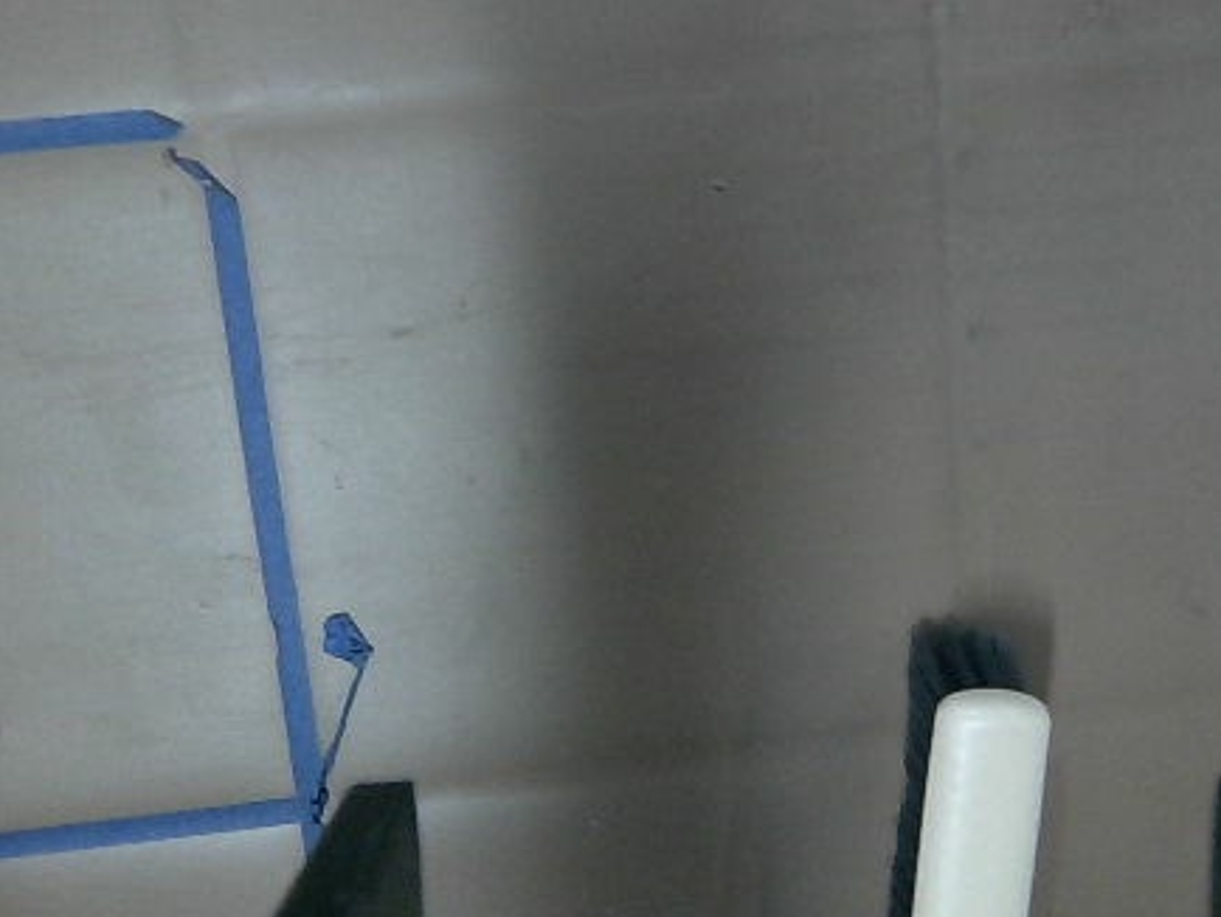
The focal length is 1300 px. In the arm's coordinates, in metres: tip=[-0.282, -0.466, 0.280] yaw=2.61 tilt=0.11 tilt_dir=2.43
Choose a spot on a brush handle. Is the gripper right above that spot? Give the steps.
Brush handle: pixel (988, 746)
Going straight down, the gripper lands at: (675, 393)
Error right in the image ≈ 0.096 m
Error up in the image ≈ -0.110 m
Image right, in the arm's axes = (cos(yaw), sin(yaw)) = (cos(2.61), sin(2.61)) = (-0.862, 0.507)
Image up, in the arm's axes = (-sin(yaw), cos(yaw)) = (-0.507, -0.862)
Move = error right × image right + error up × image up = 0.096 × (-0.862, 0.507) + (-0.110) × (-0.507, -0.862) = (-0.027, 0.143) m
New position = tip + move = (-0.282, -0.466) + (-0.027, 0.143) = (-0.309, -0.323) m
Length of the move = √((-0.027)² + 0.143²) = 0.146 m
Lined up (within 0.02 m)? 0.146 ≥ 0.02, so no
